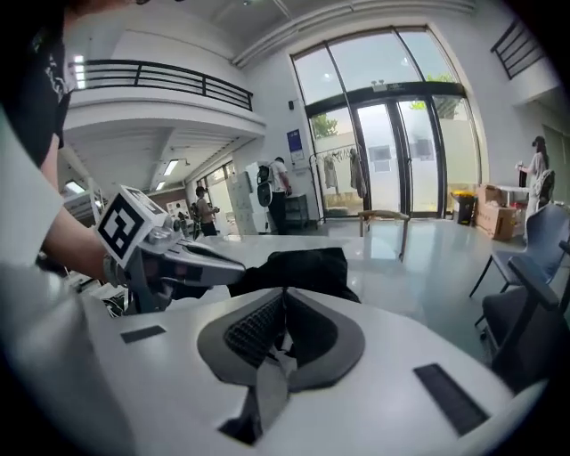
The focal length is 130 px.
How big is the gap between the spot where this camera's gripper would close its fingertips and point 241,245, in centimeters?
60.9

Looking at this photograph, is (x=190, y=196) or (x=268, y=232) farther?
(x=190, y=196)

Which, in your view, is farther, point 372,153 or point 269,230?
point 269,230

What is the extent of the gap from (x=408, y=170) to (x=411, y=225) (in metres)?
1.02

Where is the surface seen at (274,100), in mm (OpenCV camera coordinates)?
(-275, -2840, 2438)

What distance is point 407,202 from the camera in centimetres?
207.7

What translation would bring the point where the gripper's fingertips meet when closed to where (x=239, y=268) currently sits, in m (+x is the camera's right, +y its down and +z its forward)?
(-0.058, 0.008, 0.068)

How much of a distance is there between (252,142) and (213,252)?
12.152ft

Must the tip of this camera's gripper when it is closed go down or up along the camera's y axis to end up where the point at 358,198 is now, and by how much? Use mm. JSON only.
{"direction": "up", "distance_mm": 588}

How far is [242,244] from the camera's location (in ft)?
2.23

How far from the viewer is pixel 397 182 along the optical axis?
2075 mm

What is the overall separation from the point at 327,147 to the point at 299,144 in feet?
1.91

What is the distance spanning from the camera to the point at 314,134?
2.58 meters

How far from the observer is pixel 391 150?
76.64 inches

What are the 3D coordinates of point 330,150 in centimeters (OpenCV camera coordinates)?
(86.7, -144.0, 239.7)

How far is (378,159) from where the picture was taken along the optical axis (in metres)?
2.14

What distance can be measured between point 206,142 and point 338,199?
11.901 feet

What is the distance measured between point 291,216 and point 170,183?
5451 millimetres

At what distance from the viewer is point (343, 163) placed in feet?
8.11

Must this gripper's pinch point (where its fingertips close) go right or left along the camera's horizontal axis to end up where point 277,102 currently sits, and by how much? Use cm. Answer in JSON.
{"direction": "left", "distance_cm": 20.4}

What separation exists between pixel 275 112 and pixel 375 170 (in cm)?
248.9

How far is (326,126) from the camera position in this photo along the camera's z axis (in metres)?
2.39

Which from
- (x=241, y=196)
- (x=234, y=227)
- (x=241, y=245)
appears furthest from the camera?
(x=234, y=227)

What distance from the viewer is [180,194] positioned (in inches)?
192.40

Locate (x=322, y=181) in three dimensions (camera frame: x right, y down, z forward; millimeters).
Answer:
(789, -939, 2824)

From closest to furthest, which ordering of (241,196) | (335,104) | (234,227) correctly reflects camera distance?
(335,104)
(241,196)
(234,227)
